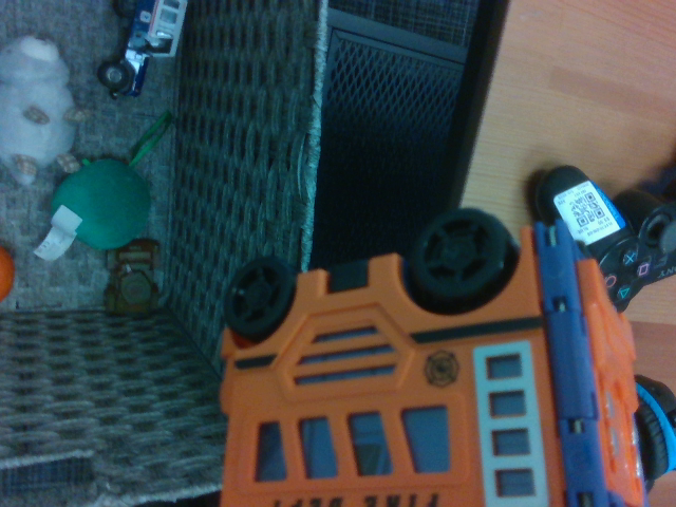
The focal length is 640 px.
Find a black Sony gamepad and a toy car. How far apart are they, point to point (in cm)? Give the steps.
Black Sony gamepad: at (627, 231), depth ~ 37.1 cm
Toy car: at (155, 18), depth ~ 68.3 cm
Offset across the image ~ 43.1 cm
Depth offset = 68.3 - 37.1 = 31.2 cm
Total distance = sqrt(offset across the image**2 + depth offset**2) = sqrt(43.1**2 + 31.2**2) = 53.2 cm
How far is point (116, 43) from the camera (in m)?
0.722
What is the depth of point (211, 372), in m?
0.684
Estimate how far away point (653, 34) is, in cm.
40.1
